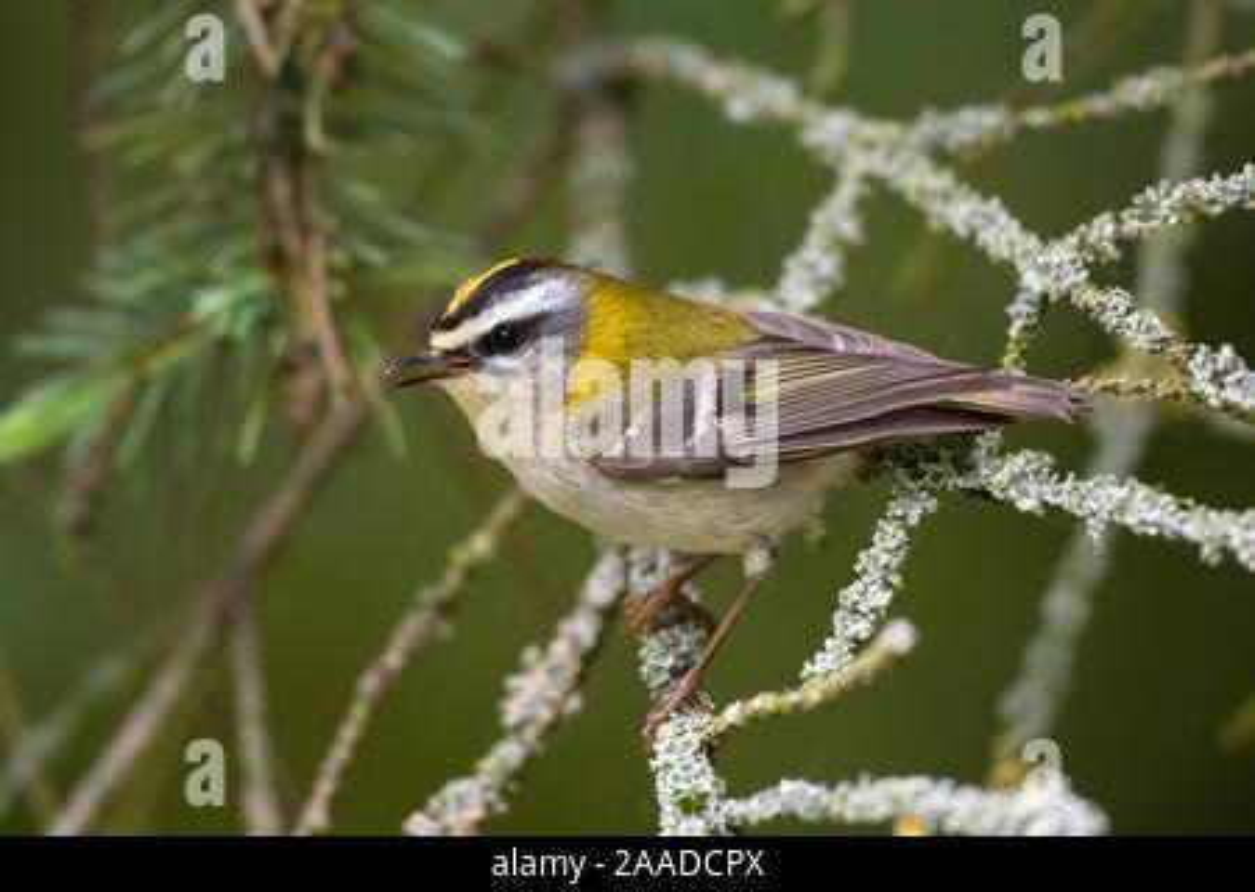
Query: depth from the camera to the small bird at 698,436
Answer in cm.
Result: About 28.4 centimeters.
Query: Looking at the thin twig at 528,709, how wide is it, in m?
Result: Roughly 0.008 meters.
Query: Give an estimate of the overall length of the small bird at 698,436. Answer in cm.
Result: Estimated 9.9 centimeters.
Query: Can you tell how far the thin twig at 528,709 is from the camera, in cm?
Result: Around 26.6 centimeters.
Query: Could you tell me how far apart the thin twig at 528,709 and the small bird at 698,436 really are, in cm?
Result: That's roughly 4.6 centimeters.
